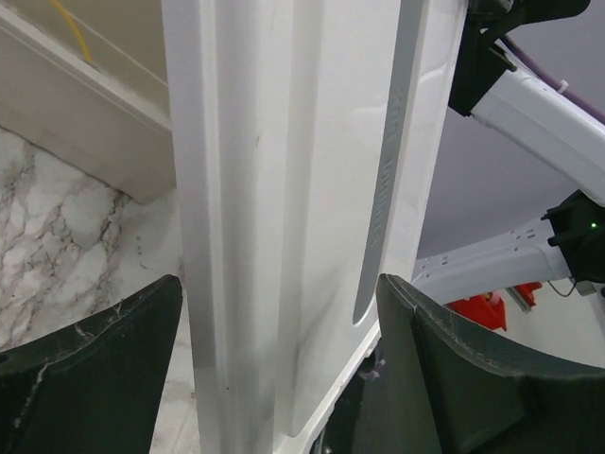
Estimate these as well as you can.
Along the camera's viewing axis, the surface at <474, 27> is 336 mm out.
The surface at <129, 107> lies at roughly 358 mm from the camera.
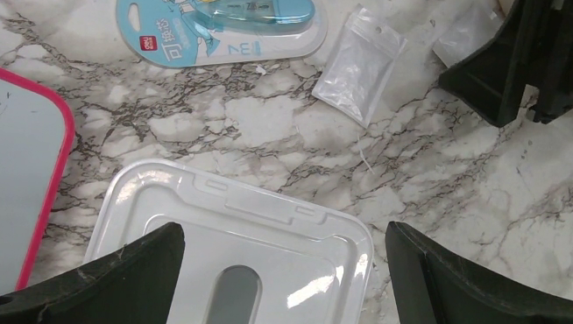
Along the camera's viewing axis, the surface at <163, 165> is 284 mm out.
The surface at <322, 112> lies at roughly 334 mm from the camera.
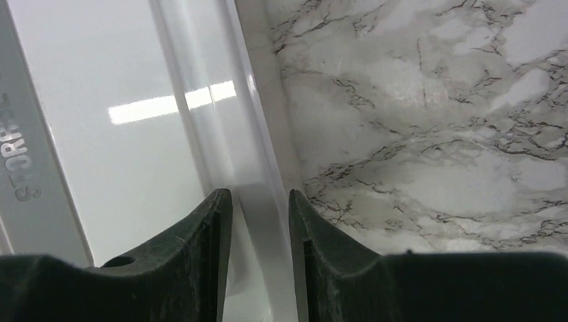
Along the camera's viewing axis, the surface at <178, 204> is 158 mm out.
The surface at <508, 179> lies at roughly 256 mm from the camera.
